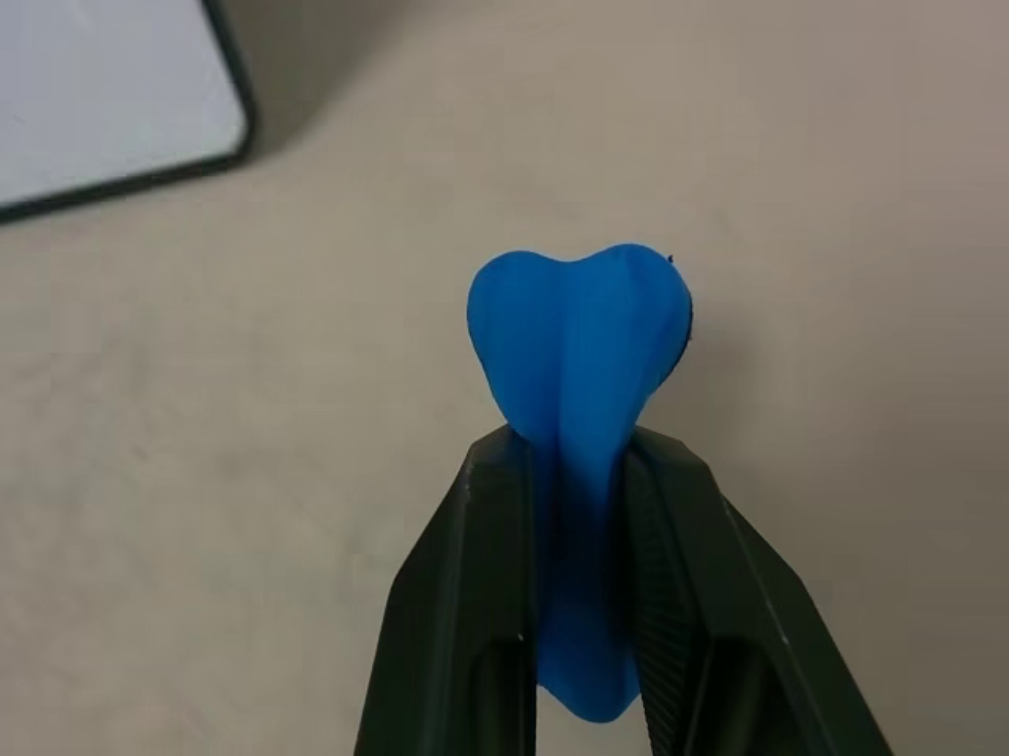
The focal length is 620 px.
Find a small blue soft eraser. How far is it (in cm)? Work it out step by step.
Position in the image: (584, 408)
Opposite edges: (579, 259), (579, 715)
Size in the image = 715 − 259 = 456 px
Physical size ≈ 6.4 cm
Depth = focal length × physical size ÷ size in the image = 620 × 6.4 ÷ 456 = 8.7 cm
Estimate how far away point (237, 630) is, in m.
0.124
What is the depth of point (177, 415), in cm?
13.9
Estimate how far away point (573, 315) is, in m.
0.088
